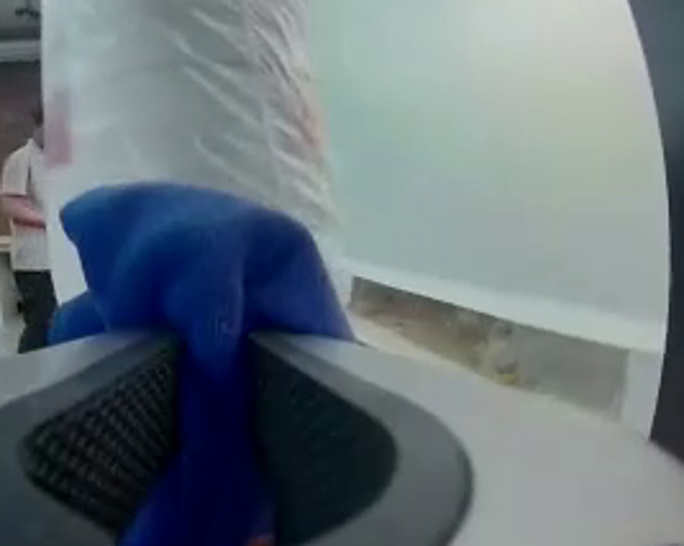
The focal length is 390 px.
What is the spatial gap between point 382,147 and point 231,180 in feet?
3.003

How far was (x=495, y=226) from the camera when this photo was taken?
30.64 inches

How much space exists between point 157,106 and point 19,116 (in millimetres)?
3965

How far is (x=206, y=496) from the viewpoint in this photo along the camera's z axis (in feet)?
0.367

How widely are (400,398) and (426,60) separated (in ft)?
2.947

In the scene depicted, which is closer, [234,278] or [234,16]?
[234,278]

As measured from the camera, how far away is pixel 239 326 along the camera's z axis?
0.341 feet

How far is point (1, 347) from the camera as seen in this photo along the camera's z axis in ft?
7.323

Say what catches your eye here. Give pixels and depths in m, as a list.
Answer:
- bottle [175, 32]: 0.181 m
- cloth [185, 260]: 0.095 m

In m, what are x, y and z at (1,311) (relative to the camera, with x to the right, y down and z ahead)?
(-2.767, 0.538, 2.556)

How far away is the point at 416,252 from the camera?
40.74 inches

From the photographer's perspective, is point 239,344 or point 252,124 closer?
point 239,344

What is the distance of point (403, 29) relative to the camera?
840 millimetres

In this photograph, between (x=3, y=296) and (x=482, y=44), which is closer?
(x=482, y=44)

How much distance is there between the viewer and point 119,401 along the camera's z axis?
0.077 meters

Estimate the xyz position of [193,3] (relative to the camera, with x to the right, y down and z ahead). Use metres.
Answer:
(-0.084, -0.161, 0.183)

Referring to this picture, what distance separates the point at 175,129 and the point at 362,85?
1.001 meters

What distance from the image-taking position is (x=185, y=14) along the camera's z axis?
18.2 centimetres
